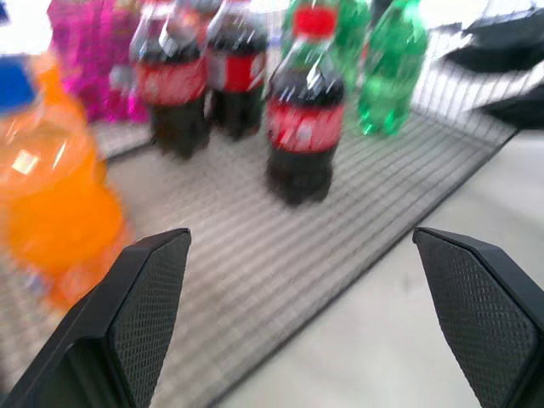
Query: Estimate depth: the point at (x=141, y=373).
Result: About 6.8 cm
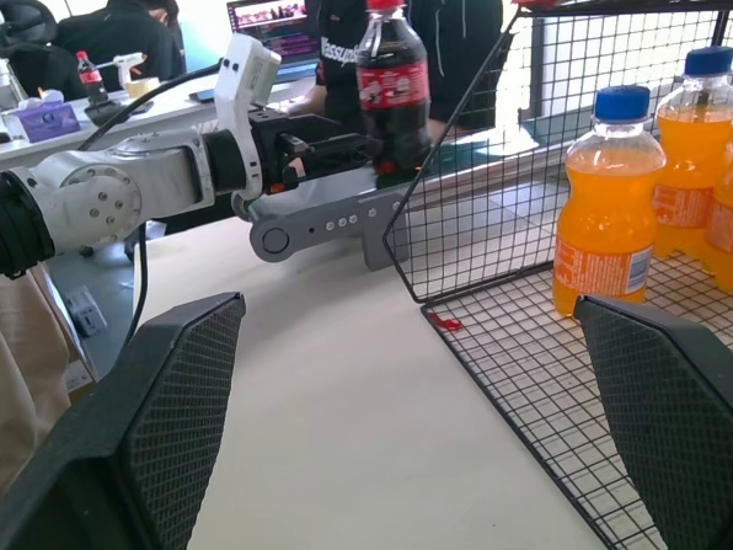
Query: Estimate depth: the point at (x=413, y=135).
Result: About 45.4 cm
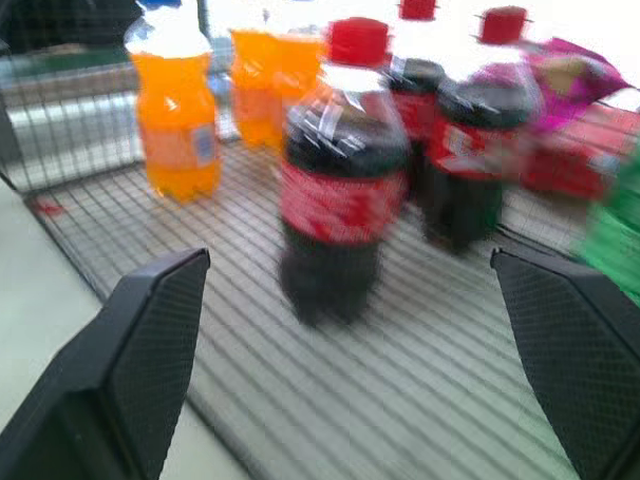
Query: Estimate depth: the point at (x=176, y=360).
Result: About 8.0 cm
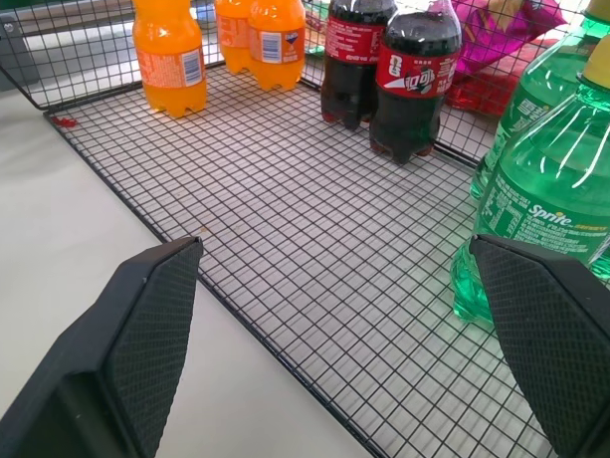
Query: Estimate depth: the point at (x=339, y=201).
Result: About 32.5 cm
